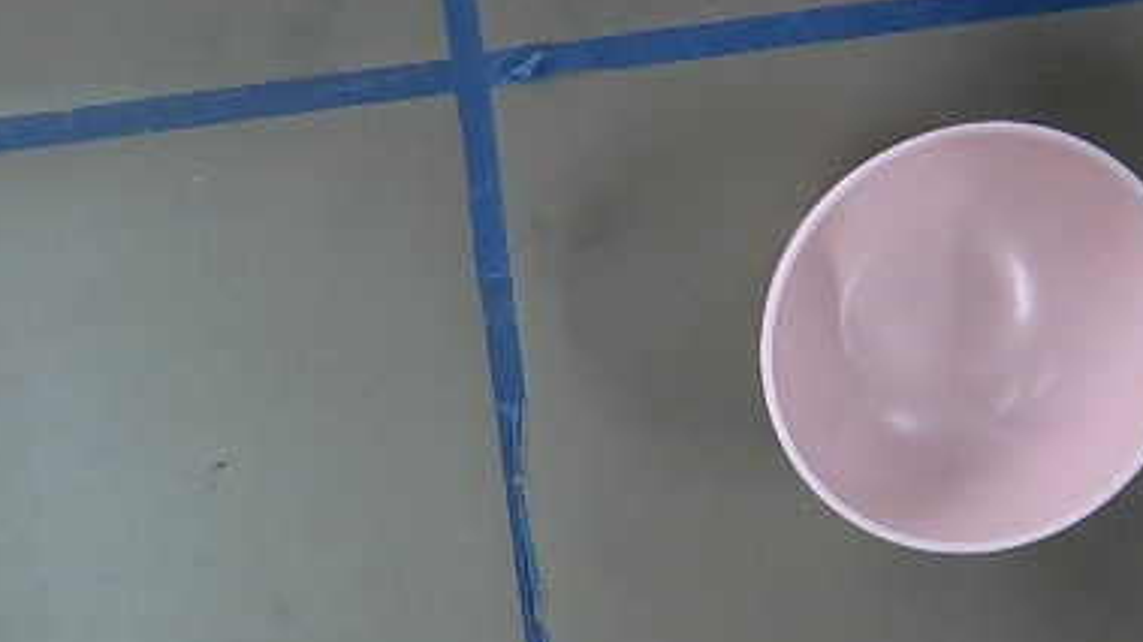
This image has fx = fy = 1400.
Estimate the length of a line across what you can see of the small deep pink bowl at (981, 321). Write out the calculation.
True size ≈ 11.8 cm
Edge pixels: (977, 125), (977, 550)
Size in pixels = 550 - 125 = 425 px
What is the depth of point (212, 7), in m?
0.41
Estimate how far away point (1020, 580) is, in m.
0.46
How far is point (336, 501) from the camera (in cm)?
44.1
